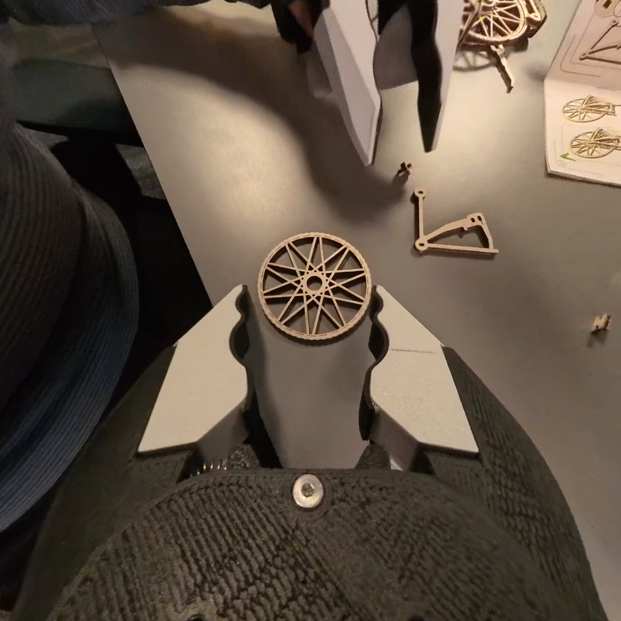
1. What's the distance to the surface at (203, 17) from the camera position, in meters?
Its depth is about 0.216 m.
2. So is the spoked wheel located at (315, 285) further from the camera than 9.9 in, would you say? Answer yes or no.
no
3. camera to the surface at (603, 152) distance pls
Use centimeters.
The camera is 17.8 cm from the surface at (603, 152).
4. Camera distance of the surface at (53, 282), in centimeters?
Close to 16.2 cm.
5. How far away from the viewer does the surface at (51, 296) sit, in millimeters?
Approximately 161 mm.
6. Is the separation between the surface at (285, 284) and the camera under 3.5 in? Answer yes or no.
no
